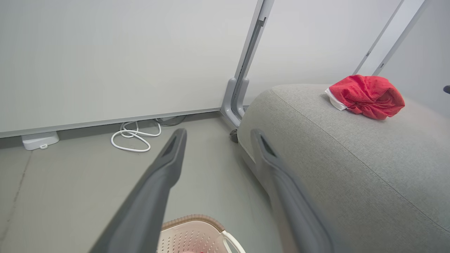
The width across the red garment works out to 4.2 in.
